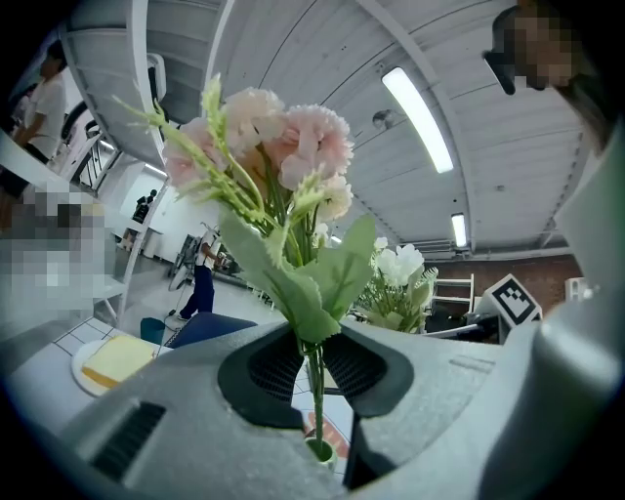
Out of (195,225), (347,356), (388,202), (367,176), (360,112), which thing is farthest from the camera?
(195,225)

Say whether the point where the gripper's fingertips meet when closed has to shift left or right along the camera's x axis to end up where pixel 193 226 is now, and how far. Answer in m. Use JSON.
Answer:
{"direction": "left", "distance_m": 3.308}

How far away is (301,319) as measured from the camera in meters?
0.084

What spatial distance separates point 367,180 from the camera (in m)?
2.288

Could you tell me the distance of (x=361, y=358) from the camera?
0.066 m

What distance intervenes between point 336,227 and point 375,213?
1.288 m

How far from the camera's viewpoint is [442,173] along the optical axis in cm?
157.7

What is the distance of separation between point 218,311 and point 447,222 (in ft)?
19.622

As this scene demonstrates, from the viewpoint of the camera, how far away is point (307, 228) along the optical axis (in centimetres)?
10.5

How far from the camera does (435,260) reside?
3.491 m

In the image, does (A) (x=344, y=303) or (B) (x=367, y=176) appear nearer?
(A) (x=344, y=303)

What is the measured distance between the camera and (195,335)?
14.71 inches

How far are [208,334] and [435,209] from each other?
11.210 ft

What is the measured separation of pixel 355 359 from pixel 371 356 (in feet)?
0.052

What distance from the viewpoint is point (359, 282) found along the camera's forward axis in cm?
8.8

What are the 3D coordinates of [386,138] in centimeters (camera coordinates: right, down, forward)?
(92.2, -136.2, 149.3)

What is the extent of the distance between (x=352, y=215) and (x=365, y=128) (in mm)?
2009

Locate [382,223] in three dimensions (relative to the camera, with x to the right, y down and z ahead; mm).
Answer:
(1668, -561, 3321)

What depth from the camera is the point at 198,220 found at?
11.461 feet

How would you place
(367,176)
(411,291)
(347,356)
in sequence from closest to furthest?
(347,356), (411,291), (367,176)

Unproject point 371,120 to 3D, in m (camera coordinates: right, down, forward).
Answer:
(0.688, -1.474, 1.344)

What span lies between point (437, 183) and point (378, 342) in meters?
2.740

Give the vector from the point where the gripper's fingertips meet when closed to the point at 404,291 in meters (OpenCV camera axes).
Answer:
(0.121, 0.010, 0.072)

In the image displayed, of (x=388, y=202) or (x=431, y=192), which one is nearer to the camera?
(x=431, y=192)

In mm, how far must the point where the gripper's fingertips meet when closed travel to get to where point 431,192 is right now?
2879

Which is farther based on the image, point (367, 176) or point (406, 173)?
point (367, 176)

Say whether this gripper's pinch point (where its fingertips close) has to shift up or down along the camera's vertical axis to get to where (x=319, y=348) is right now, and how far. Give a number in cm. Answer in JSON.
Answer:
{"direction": "down", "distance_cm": 2.2}
